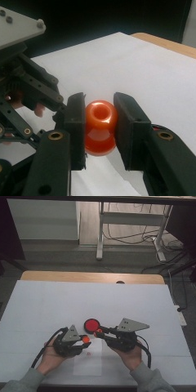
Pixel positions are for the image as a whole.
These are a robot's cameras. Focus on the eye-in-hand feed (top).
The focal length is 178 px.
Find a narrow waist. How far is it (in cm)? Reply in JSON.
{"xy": [100, 127], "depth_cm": 9.0}
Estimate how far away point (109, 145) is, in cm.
9.5
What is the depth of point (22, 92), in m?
0.191
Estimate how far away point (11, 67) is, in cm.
16.6
